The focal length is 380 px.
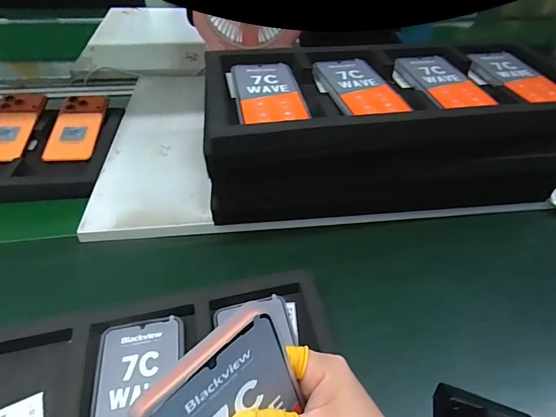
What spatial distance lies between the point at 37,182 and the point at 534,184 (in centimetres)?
70.8

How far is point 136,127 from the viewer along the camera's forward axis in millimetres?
679

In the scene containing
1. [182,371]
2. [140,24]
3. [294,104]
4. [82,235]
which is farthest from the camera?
[140,24]

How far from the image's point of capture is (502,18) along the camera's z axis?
1.739 meters

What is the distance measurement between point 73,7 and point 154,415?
1.474 m

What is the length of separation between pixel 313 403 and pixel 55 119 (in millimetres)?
668

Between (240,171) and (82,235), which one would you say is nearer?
(240,171)

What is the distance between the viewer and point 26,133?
66.3 cm

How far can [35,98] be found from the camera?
2.327ft

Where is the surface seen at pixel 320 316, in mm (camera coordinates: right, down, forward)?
(46, 114, 396)

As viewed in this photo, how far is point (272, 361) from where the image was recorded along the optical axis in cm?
20.8

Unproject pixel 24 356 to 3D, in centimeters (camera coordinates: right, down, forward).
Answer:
(-25.1, 14.7, 39.5)

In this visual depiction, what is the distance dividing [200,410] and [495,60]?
22.87 inches

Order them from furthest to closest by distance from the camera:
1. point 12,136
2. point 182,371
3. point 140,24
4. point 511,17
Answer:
point 511,17 > point 140,24 > point 12,136 > point 182,371

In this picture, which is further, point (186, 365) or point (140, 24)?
point (140, 24)

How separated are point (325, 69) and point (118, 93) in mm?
456

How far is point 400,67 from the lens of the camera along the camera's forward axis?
513mm

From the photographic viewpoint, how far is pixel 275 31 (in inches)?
34.55

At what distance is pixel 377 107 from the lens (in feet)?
1.392

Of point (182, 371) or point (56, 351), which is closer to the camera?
point (182, 371)

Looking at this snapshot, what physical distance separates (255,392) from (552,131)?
17.97 inches

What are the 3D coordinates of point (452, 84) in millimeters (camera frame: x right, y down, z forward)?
(225, -161, 473)

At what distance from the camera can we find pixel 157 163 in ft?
1.975
